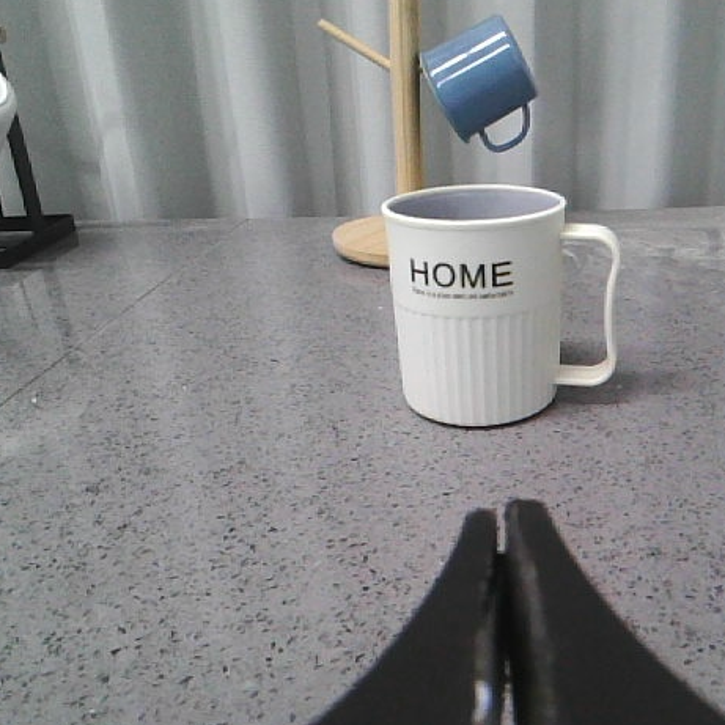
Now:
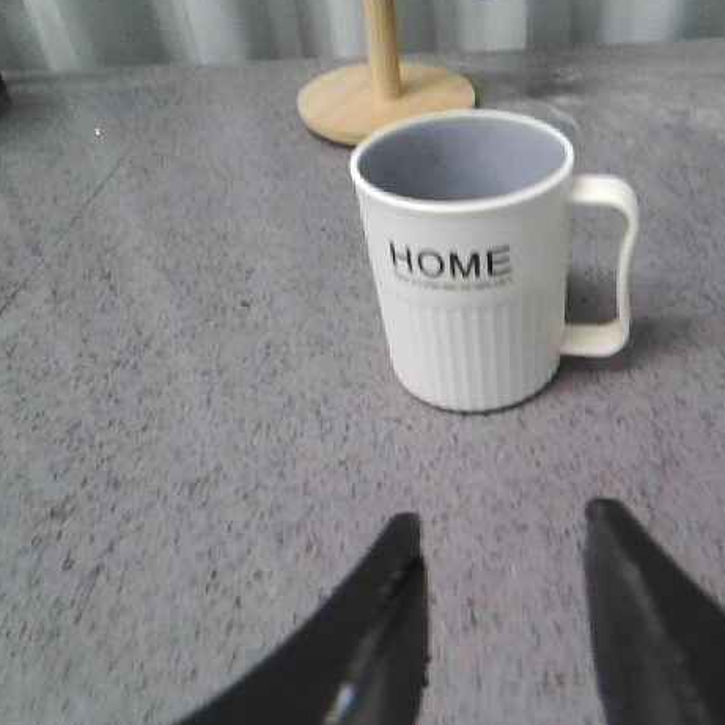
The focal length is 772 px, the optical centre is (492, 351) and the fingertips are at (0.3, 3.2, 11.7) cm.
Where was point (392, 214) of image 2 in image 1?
[414, 231]
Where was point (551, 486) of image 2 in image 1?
[544, 476]
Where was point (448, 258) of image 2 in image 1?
[459, 269]
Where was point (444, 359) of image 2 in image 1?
[451, 369]
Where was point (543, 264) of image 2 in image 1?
[539, 285]
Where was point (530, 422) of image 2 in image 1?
[527, 434]
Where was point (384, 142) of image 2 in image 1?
[409, 199]
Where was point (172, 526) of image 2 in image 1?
[196, 498]
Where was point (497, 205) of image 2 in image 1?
[502, 221]
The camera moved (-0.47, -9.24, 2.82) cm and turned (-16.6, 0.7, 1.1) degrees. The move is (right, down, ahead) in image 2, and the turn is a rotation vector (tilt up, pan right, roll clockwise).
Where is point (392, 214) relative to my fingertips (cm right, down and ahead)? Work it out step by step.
Same point in image 1: (414, 231)
Lens distortion: small
Corrected for the turn = (414, 231) rotated by (16.6, -0.7, -1.1) degrees = (392, -15)
Disparity in y = -15 - 214 = -229 px
Pixels from centre = -15 - 351 = -366 px
Depth = (focal length * move down - pixels from centre * move ahead) / disparity = (772 * (-9.24) - (-366) * 2.82) / (-229) = (-7133.28 - (-1032.12)) / (-229) = -6101.16 / (-229) = 26.6 cm
Right of the camera = (x - centre x) * depth / focal length = (392 - 492) * 26.6 / 772 = -3.4 cm
Down from the camera = (y - centre y) * depth / focal length = (214 - 351) * 26.6 / 772 = -4.7 cm
From the fingertips = (right, down, depth) - fingertips = (-3.4, -4.7, 26.6) - (0.3, 3.2, 11.7) = (-3.7, -7.9, 14.9) cm
Between the fingers? no
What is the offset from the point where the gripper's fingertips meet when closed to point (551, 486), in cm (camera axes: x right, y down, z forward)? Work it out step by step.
Same point in image 1: (544, 476)
Lens distortion: small
Corrected for the turn = (544, 476) rotated by (16.6, -0.7, -1.1) degrees = (534, 250)
Disparity in y = 250 - 486 = -236 px
Pixels from centre = 250 - 351 = -101 px
Depth = (focal length * move down - pixels from centre * move ahead) / disparity = (772 * (-9.24) - (-101) * 2.82) / (-236) = (-7133.28 - (-284.82)) / (-236) = -6848.46 / (-236) = 29.0 cm
Right of the camera = (x - centre x) * depth / focal length = (551 - 492) * 29.0 / 772 = 2.2 cm
Down from the camera = (y - centre y) * depth / focal length = (486 - 351) * 29.0 / 772 = 5.1 cm
From the fingertips = (right, down, depth) - fingertips = (2.2, 5.1, 29.0) - (0.3, 3.2, 11.7) = (1.9, 1.9, 17.3) cm
Between the fingers? no
